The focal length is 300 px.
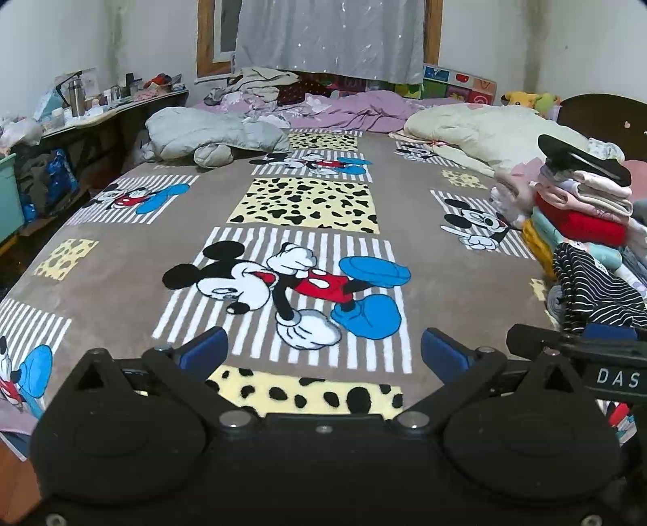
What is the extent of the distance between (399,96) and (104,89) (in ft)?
6.507

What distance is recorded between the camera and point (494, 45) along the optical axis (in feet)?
4.403

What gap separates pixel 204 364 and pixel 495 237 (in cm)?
65.4

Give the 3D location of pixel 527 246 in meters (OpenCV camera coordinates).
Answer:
(0.463, -0.033, 0.576)

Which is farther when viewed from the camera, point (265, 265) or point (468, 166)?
point (468, 166)

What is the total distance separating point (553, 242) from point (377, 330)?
41.4 centimetres

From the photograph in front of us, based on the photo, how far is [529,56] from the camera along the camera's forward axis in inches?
52.08

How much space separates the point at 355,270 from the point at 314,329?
139 mm

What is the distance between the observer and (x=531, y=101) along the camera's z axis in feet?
4.166

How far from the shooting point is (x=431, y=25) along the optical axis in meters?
1.328

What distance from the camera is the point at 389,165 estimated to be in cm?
93.2

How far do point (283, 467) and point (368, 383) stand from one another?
0.960 ft

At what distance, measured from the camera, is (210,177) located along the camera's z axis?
2.592 ft

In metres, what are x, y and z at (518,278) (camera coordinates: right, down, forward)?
(0.361, 0.033, 0.478)

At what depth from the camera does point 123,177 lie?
823mm

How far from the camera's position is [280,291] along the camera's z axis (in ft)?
1.397

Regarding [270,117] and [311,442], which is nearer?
[311,442]

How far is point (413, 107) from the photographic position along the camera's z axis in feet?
4.583

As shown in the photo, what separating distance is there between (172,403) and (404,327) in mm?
358

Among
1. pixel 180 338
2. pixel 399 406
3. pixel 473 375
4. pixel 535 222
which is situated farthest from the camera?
pixel 535 222

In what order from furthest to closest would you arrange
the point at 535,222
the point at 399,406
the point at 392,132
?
the point at 392,132
the point at 535,222
the point at 399,406

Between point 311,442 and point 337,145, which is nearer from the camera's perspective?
point 311,442

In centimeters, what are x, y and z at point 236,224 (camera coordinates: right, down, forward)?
(-17.5, -7.1, 57.7)
